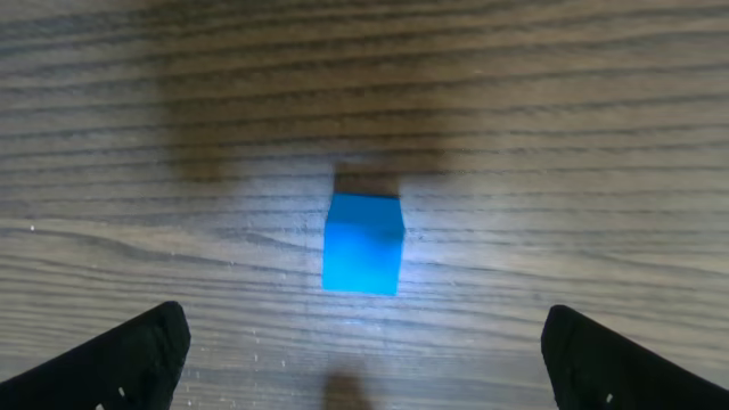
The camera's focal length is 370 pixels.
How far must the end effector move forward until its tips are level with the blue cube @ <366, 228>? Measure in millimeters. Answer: 32 mm
